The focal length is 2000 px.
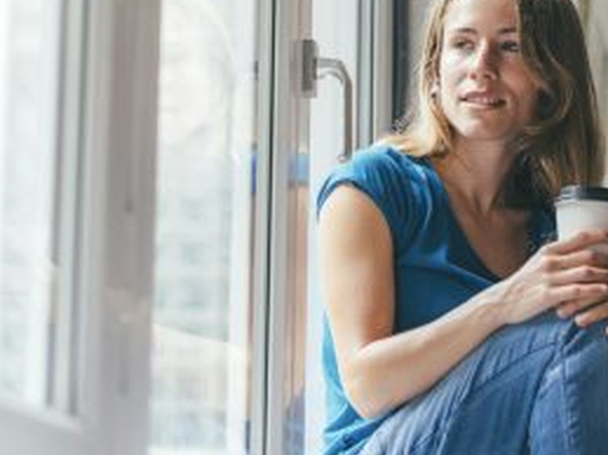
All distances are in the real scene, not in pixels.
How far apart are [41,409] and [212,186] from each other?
0.49 meters

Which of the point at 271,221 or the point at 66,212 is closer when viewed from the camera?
the point at 66,212

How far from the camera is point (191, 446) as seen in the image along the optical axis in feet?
4.72

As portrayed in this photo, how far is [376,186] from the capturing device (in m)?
1.74

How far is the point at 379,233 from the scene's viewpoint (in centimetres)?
171

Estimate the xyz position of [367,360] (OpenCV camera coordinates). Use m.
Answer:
(0.05, 0.11, 1.63)

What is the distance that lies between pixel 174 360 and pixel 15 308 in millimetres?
311

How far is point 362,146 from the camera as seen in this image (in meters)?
2.27

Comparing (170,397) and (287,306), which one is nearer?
(170,397)

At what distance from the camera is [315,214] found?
1927mm

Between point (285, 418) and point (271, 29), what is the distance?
1.07ft

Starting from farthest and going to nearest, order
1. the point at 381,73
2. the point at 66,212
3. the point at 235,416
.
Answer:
1. the point at 381,73
2. the point at 235,416
3. the point at 66,212

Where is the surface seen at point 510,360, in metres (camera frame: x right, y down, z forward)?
(0.16, 0.11, 1.60)

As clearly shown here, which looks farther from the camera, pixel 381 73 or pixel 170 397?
pixel 381 73

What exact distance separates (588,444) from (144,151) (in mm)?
517

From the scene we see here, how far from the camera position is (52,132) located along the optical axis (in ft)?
3.88

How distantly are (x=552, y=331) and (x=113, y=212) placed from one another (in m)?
0.53

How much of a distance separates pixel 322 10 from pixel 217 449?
87cm

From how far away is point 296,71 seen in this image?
169 centimetres

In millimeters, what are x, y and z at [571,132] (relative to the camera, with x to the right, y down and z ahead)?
(255, -90, 1934)

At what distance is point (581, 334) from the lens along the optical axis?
1.58 metres

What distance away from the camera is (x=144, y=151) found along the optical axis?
1.22 meters

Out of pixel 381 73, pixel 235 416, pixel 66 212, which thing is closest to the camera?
pixel 66 212
